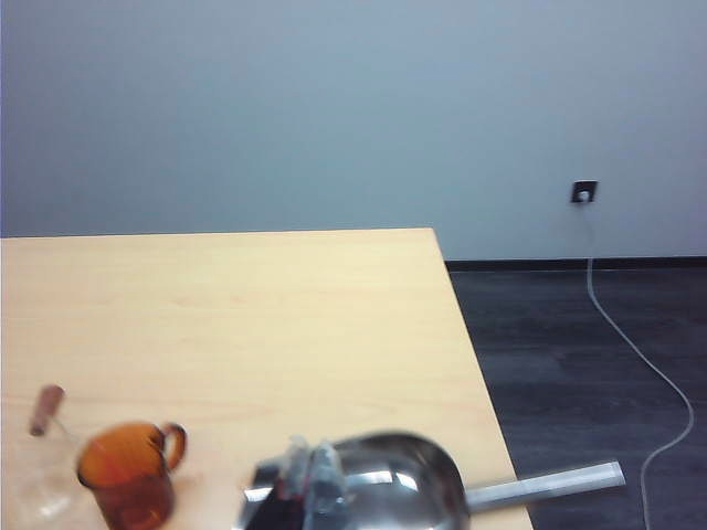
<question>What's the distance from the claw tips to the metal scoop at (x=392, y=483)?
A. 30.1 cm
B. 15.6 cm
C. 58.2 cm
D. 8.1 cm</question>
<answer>A</answer>
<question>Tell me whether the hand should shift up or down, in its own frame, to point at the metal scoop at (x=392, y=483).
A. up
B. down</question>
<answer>B</answer>
